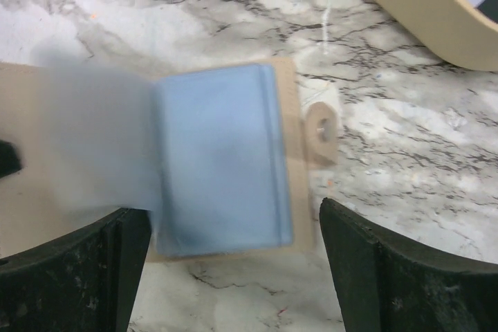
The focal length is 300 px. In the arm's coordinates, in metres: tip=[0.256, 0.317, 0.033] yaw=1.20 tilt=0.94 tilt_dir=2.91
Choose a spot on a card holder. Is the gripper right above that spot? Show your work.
Card holder: pixel (220, 153)
Going straight down, the gripper lands at: (237, 204)
Gap right in the picture ≈ -0.009 m
Gap up in the picture ≈ 0.026 m
Picture right, in the arm's axes = (cos(yaw), sin(yaw)) = (cos(1.20), sin(1.20)) = (0.362, 0.932)
Picture up, in the arm's axes = (-sin(yaw), cos(yaw)) = (-0.932, 0.362)
Move = gap right · picture right + gap up · picture up = -0.009 · (0.362, 0.932) + 0.026 · (-0.932, 0.362) = (-0.027, 0.001) m
Target = tip + move = (0.256, 0.317) + (-0.027, 0.001) = (0.229, 0.318) m
Length of the move = √((-0.027)² + 0.001²) = 0.027 m
Lined up (within 0.02 m)? 0.027 ≥ 0.02, so no
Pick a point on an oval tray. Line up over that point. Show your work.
Oval tray: pixel (428, 31)
Going straight down, the gripper lands at: (237, 204)
Gap right in the picture ≈ 0.091 m
Gap up in the picture ≈ 0.078 m
Picture right, in the arm's axes = (cos(yaw), sin(yaw)) = (cos(1.20), sin(1.20)) = (0.362, 0.932)
Picture up, in the arm's axes = (-sin(yaw), cos(yaw)) = (-0.932, 0.362)
Move = gap right · picture right + gap up · picture up = 0.091 · (0.362, 0.932) + 0.078 · (-0.932, 0.362) = (-0.040, 0.113) m
Target = tip + move = (0.256, 0.317) + (-0.040, 0.113) = (0.216, 0.430) m
Length of the move = √((-0.040)² + 0.113²) = 0.120 m
Lined up to begin with (within 0.02 m)? 0.120 ≥ 0.02, so no
